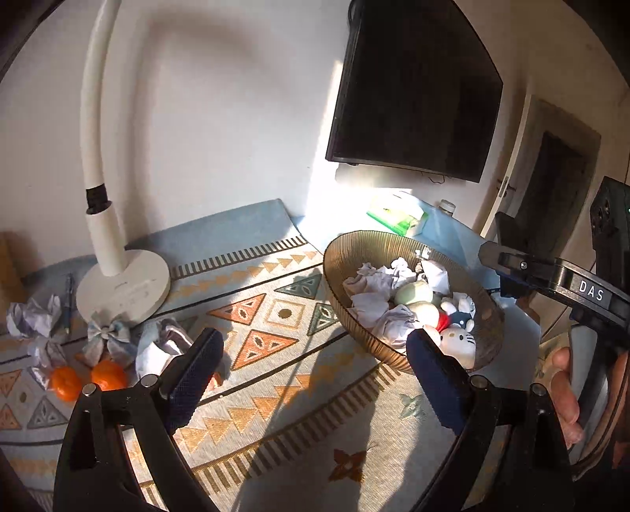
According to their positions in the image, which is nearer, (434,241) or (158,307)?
(158,307)

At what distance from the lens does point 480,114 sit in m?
0.600

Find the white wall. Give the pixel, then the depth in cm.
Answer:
[221, 118], 31.6 cm

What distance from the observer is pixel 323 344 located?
27.6 cm

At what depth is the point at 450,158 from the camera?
611 mm

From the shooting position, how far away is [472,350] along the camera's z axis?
210 mm

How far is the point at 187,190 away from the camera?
1.160 ft

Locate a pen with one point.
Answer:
(68, 303)

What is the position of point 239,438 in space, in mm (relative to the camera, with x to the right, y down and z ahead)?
(-65, 158, 168)

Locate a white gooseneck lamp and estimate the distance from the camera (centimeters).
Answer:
[122,288], 25.3 centimeters

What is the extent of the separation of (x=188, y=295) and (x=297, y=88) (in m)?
0.390

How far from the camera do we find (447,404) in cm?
6.6

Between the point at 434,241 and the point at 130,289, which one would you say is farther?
the point at 434,241

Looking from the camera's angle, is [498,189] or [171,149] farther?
[498,189]

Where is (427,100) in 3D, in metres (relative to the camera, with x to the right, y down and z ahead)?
(0.259, -0.365, 0.409)

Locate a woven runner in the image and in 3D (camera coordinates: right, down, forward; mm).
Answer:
[276,355], at (-40, 102, 254)

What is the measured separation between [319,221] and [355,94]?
28.8 centimetres

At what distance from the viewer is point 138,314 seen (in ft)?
0.755

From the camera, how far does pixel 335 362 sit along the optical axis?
10.17 inches

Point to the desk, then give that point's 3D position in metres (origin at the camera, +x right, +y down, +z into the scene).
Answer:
(465, 236), at (0.376, -0.064, 0.506)

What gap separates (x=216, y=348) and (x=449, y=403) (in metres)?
0.100

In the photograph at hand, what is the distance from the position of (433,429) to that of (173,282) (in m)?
0.384
